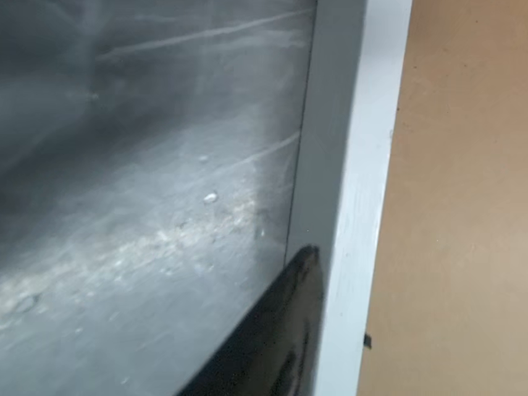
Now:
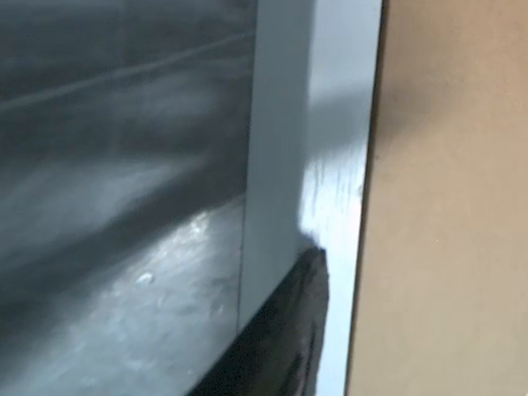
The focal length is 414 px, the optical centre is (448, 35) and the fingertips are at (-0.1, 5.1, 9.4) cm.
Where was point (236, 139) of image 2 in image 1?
[284, 95]
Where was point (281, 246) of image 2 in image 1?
[329, 173]
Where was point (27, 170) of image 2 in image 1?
[143, 98]
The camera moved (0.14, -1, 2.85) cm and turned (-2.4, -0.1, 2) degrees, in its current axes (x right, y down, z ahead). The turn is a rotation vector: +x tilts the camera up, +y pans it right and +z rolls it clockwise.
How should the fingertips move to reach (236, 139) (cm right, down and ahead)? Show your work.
Match in image 1: (284, 95)
Lens distortion: small
With the camera's turn undone = (284, 95) rotated by (2.4, 0.1, -2) degrees = (288, 83)
Disparity in y = 83 − 139 = -56 px
Pixels from centre = 83 − 35 = 48 px
Depth = (focal length × move down − pixels from centre × move ahead) / disparity = (414 × (-1) − 48 × 2.85) / (-56) = (-414 − 136.8) / (-56) = -550.8 / (-56) = 9.8 cm
Right of the camera ≈ -5.0 cm
Down from the camera ≈ 2.3 cm
From the fingertips = (right, down, depth) − fingertips = (-5.0, 2.3, 9.8) − (-0.1, 5.1, 9.4) = (-4.9, -2.8, 0.4) cm
Would the fingertips close on that exact spot? no
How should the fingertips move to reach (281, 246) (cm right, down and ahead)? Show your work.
Match in image 1: (329, 173)
Lens distortion: small
With the camera's turn undone = (329, 173) rotated by (2.4, 0.1, -2) degrees = (336, 158)
Disparity in y = 158 − 246 = -88 px
Pixels from centre = 158 − 35 = 123 px
Depth = (focal length × move down − pixels from centre × move ahead) / disparity = (414 × (-1) − 123 × 2.85) / (-88) = (-414 − 350.55) / (-88) = -764.55 / (-88) = 8.7 cm
Right of the camera ≈ -3.5 cm
Down from the camera ≈ 4.2 cm
From the fingertips = (right, down, depth) − fingertips = (-3.5, 4.2, 8.7) − (-0.1, 5.1, 9.4) = (-3.4, -0.9, -0.7) cm
Would the fingertips close on that exact spot? maybe
